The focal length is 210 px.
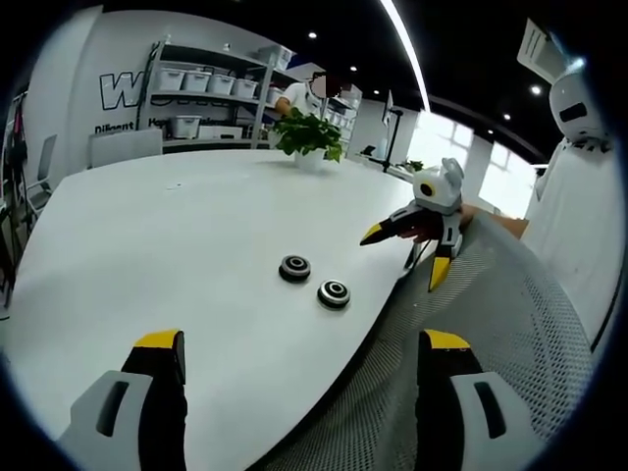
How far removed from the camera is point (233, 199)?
1.617 feet

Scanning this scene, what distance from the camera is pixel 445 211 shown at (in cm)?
26.7

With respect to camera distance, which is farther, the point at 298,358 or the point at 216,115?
the point at 216,115

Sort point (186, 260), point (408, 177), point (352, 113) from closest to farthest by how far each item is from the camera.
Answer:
point (186, 260) < point (408, 177) < point (352, 113)

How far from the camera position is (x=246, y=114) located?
2554 mm

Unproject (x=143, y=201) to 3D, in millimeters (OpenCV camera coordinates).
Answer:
(-406, -91, 384)

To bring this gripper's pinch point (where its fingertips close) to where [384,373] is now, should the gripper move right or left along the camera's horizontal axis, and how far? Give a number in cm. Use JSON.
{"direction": "right", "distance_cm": 7.5}

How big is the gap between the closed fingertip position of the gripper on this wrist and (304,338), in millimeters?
107

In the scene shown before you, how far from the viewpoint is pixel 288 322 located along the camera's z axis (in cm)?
22.4

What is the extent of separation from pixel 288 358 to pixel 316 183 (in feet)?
2.321

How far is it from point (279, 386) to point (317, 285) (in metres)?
0.159

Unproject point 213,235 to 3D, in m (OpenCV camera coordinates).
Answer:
(-0.170, -0.007, 0.339)

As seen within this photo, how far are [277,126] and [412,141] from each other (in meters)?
5.110

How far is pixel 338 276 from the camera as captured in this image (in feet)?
1.053

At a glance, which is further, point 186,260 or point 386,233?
point 386,233

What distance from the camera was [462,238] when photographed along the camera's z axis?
278mm

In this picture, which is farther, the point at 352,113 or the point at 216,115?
the point at 352,113

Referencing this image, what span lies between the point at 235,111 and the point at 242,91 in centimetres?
60.4

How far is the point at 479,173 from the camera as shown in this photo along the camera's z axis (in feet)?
12.443

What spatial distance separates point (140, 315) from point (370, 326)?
11.04 inches

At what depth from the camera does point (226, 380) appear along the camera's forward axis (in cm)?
14.5

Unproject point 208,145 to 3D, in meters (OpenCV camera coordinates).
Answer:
(-1.336, -1.229, 2.315)

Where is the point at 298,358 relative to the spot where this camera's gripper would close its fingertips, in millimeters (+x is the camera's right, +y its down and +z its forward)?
(-15, 62, 69)

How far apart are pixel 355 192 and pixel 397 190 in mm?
483

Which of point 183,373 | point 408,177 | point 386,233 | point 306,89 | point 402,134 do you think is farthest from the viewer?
point 402,134

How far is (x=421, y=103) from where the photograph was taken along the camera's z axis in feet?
13.276

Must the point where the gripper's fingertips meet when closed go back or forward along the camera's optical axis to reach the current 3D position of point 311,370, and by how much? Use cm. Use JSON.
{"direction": "forward", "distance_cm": 6.1}
